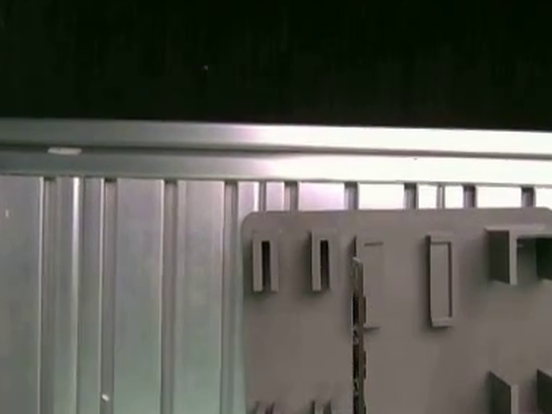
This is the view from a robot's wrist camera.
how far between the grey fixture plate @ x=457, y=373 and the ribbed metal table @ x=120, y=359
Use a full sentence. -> The ribbed metal table @ x=120, y=359 lies at a distance from the grey fixture plate @ x=457, y=373 of about 8.7 in.
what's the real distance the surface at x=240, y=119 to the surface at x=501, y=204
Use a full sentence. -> The distance of the surface at x=240, y=119 from the surface at x=501, y=204 is about 32.8 in.
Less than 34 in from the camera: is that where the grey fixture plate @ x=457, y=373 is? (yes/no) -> yes
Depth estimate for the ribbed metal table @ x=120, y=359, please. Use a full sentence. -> Seen from the camera, the ribbed metal table @ x=120, y=359 lies at a depth of 15.2 in.
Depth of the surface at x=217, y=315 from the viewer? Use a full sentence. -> The surface at x=217, y=315 appears at a camera distance of 15.0 in.
